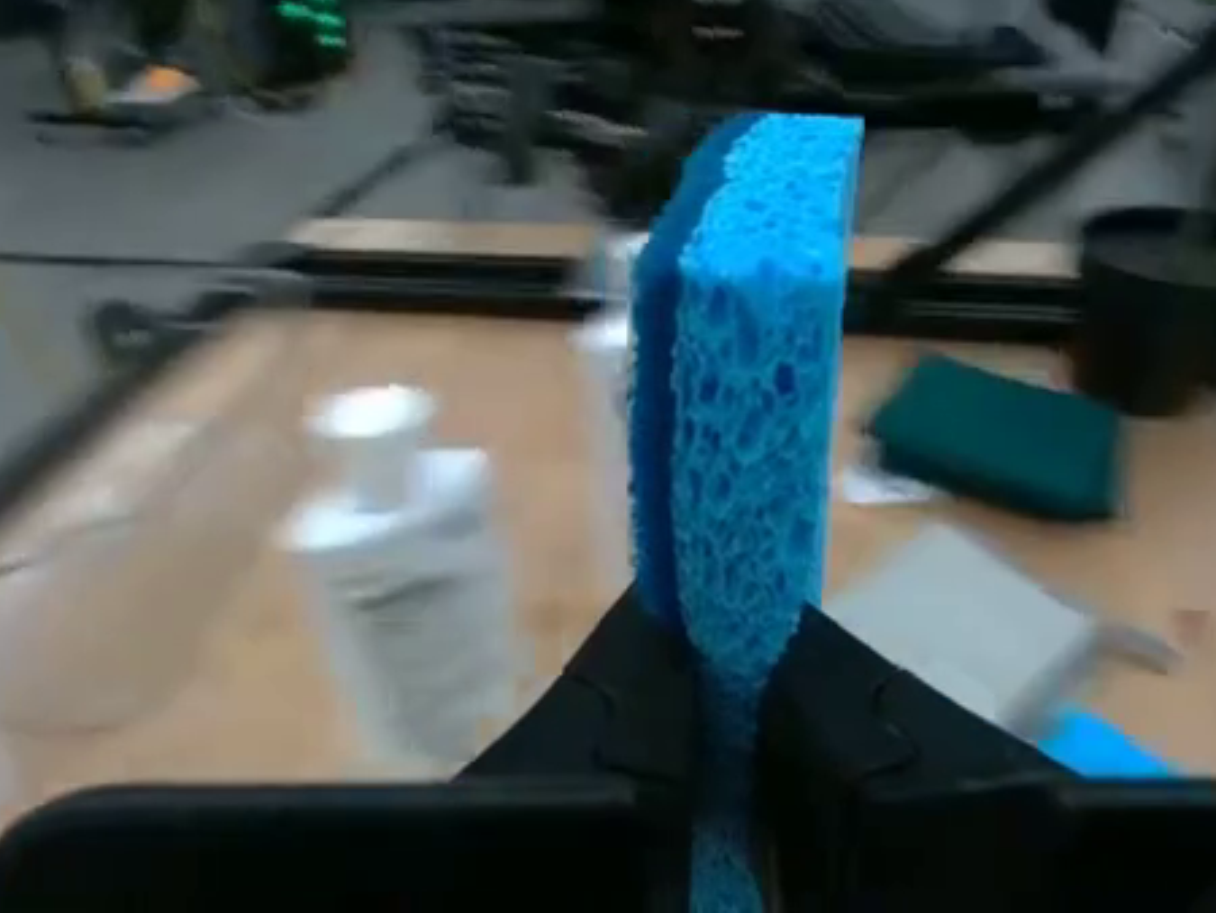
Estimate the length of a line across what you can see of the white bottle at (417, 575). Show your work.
True size ≈ 6.7 cm
Edge pixels: (305, 594), (503, 561)
Size in the image = sqrt((503 - 305)^2 + (594 - 561)^2) = 201 px
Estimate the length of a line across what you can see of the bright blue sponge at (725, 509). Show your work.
True size ≈ 1.7 cm
Edge pixels: (633, 501), (825, 518)
Size in the image = sqrt((825 - 633)^2 + (518 - 501)^2) = 193 px
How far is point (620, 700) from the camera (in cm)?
6.9
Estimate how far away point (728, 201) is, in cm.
8.0
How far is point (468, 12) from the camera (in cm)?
100.2
